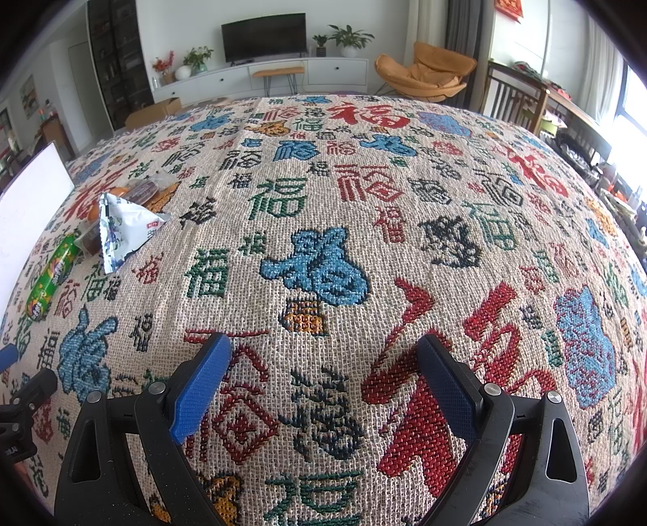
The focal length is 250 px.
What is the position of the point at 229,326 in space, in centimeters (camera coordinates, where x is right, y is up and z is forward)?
(-4.7, -3.0, 12.1)

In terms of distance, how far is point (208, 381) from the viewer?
8.1 centimetres

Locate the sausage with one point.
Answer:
(51, 276)

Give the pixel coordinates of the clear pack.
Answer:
(144,190)

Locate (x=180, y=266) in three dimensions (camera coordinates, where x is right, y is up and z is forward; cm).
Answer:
(-9.0, 0.1, 14.3)

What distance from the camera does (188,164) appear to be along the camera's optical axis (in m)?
0.229

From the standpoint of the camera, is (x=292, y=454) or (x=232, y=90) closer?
(x=292, y=454)

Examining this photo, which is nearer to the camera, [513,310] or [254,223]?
[513,310]

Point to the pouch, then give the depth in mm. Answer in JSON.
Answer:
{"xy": [121, 229], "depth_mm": 136}

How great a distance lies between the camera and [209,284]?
13.7cm

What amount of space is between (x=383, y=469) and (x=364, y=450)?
0.013 metres

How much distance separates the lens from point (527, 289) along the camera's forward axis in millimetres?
128

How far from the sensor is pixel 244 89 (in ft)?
6.535

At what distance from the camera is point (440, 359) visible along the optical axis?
85mm

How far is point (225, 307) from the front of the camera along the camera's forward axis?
0.418 feet

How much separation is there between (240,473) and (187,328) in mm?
79

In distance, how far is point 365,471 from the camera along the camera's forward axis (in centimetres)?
7.7

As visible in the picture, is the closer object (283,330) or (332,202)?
(283,330)

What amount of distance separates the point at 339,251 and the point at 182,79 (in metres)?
2.985

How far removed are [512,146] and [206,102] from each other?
271.5 cm

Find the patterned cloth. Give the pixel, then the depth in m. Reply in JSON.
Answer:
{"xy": [364, 226], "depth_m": 0.161}
